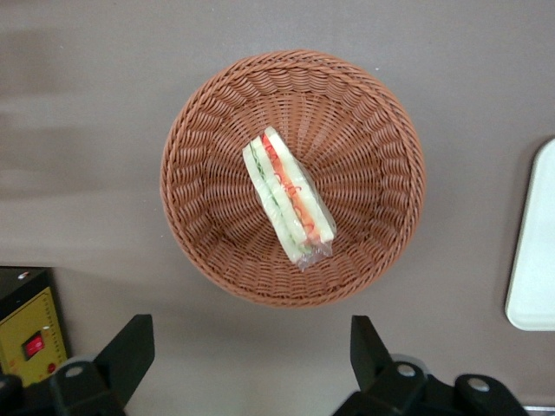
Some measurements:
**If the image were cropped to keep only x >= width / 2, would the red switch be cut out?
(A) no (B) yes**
B

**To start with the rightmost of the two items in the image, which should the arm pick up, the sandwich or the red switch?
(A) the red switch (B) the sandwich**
B

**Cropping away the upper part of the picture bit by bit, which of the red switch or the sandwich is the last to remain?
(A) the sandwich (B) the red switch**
B

